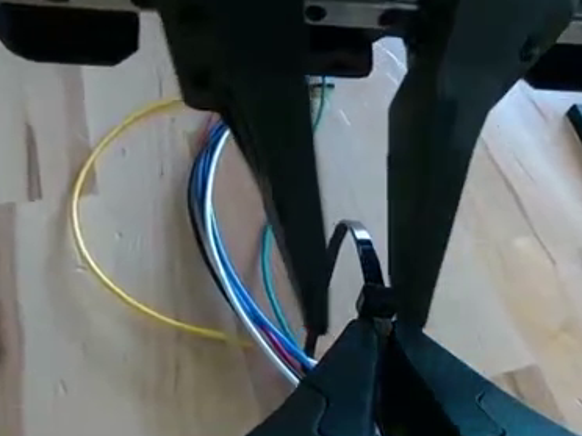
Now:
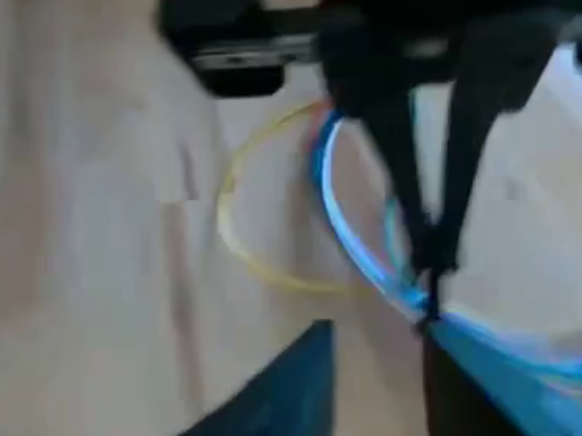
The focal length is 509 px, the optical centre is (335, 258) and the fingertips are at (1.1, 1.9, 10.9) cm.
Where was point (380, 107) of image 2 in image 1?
[260, 89]
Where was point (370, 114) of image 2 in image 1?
[237, 100]
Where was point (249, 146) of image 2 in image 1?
[112, 137]
